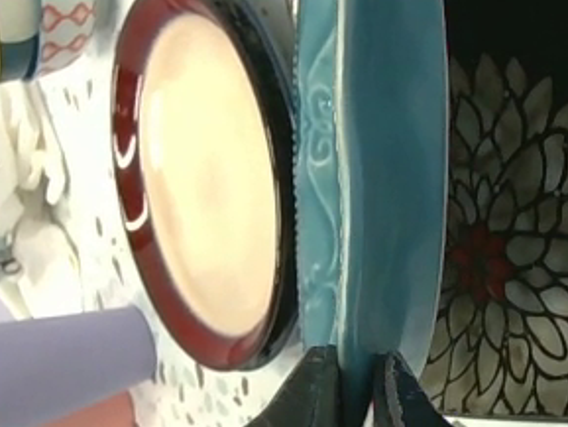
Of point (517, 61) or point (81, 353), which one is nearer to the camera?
point (517, 61)

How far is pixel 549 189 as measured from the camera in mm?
238

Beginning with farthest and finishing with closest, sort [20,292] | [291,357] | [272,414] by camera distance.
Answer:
[20,292] → [291,357] → [272,414]

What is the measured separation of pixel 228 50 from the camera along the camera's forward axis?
0.370 m

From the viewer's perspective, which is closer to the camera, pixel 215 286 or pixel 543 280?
pixel 543 280

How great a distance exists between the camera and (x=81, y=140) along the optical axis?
66.2cm

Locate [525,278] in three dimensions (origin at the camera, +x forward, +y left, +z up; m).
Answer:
(0.251, -0.081, -0.022)

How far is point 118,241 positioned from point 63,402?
0.134 m

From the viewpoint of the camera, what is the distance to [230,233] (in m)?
0.407

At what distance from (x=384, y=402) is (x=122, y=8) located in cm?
47.0

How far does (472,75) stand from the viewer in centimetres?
25.9

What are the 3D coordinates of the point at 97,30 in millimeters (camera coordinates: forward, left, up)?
(576, 132, 129)

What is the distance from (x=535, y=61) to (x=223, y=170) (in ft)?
0.662

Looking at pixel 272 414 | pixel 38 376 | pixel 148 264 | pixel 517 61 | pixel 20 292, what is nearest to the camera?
pixel 272 414

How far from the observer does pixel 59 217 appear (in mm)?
758

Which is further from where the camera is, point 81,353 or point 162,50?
point 81,353

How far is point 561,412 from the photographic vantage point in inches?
8.84

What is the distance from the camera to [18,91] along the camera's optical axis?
0.718 m

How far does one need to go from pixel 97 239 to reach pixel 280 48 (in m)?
0.356

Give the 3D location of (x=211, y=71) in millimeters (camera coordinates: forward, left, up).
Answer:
(393, 35, 69)

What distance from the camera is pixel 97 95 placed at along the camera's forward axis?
1.991ft

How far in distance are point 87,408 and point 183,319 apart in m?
0.236

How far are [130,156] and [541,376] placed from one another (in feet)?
1.059
